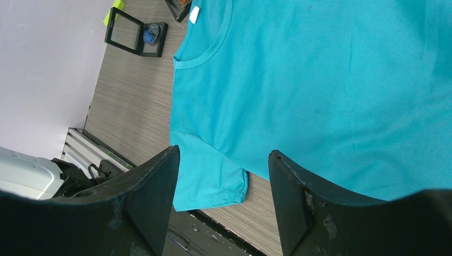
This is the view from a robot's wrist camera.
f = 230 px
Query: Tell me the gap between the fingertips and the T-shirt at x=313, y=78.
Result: about 19.9 centimeters
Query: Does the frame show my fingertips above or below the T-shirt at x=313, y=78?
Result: below
